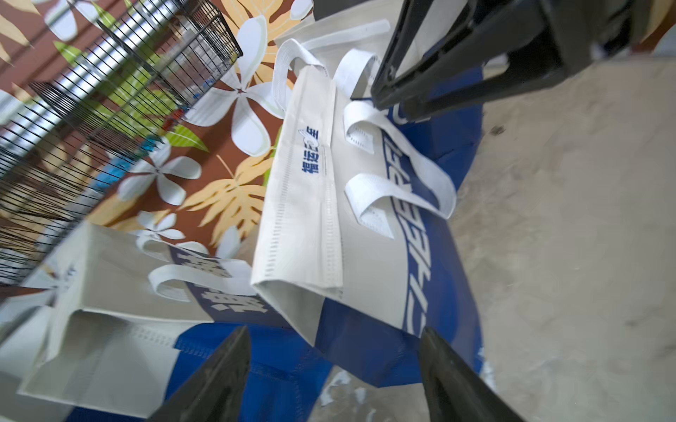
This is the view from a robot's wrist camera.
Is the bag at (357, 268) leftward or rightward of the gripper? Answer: right
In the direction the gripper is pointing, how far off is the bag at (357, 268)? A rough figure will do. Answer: 1 in
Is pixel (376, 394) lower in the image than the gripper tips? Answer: yes
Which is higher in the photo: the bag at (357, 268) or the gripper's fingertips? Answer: the bag at (357, 268)
